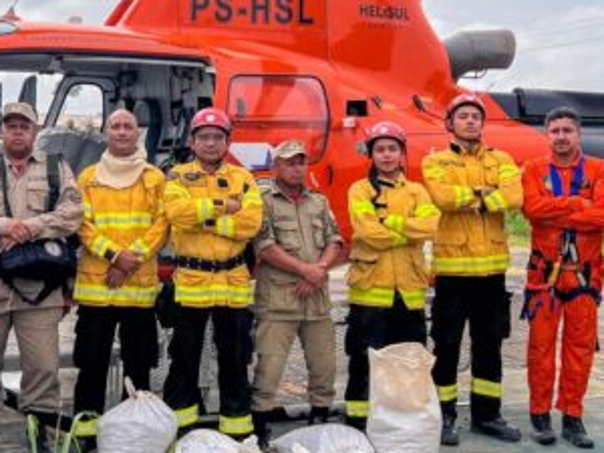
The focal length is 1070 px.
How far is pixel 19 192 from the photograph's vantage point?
16.8ft

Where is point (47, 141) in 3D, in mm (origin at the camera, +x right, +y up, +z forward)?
(-1629, 542, 6687)

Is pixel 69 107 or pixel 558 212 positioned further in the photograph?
pixel 69 107

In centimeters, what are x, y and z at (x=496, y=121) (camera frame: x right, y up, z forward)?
(145, 80, 828)

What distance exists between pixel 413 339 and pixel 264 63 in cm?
241

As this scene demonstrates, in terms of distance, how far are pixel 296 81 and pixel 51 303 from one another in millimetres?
2844

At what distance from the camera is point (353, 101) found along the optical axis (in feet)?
24.6

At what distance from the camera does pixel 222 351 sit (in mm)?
5278

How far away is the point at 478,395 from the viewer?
19.6 ft

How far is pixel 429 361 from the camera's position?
200 inches

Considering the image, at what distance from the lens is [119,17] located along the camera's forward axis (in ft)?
25.2

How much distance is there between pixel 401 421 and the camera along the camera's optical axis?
4.96 meters

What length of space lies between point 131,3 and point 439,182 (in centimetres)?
301

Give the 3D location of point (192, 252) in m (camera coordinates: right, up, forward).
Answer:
(-0.53, -0.13, 5.16)

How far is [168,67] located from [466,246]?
256 cm

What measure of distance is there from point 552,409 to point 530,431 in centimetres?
46

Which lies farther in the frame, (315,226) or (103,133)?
(103,133)

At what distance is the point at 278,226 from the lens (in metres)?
5.52

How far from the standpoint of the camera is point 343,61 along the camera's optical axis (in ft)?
25.6

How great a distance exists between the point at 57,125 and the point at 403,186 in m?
2.70

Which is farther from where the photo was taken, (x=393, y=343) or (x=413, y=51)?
(x=413, y=51)
